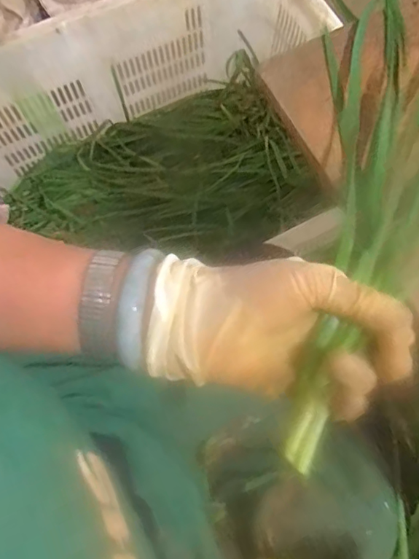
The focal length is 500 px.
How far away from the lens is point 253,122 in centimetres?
94.1

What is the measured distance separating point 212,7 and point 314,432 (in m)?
0.762

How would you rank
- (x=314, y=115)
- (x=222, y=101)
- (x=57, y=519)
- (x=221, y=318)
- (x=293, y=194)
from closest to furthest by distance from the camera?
(x=57, y=519)
(x=221, y=318)
(x=314, y=115)
(x=293, y=194)
(x=222, y=101)

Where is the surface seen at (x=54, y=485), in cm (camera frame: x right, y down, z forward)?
(-6.5, 8.6, 22.1)

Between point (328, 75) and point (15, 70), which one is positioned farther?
point (15, 70)

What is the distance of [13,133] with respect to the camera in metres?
0.860

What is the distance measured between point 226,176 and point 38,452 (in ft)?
2.221

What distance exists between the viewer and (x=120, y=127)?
0.947 m

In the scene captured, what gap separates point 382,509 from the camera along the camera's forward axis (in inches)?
15.74

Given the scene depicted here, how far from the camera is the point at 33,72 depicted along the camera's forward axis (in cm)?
75.9

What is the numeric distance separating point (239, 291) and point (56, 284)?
0.325 ft

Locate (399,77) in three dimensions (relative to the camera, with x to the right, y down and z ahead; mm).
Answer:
(149, -158, 375)

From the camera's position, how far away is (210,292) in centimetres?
26.6

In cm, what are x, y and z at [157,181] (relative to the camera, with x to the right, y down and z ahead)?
(-8.9, -17.1, 87.2)

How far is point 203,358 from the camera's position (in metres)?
0.270

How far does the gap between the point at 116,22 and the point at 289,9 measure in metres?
0.272

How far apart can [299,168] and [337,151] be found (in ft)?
1.644

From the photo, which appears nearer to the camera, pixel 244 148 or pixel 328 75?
pixel 328 75

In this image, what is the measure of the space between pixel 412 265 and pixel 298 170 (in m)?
0.551

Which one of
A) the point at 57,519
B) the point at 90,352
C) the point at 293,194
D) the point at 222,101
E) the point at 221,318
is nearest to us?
the point at 57,519

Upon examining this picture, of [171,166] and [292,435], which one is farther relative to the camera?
[171,166]

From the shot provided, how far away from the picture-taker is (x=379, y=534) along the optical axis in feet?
1.311

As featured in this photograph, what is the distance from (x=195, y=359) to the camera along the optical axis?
27.1cm
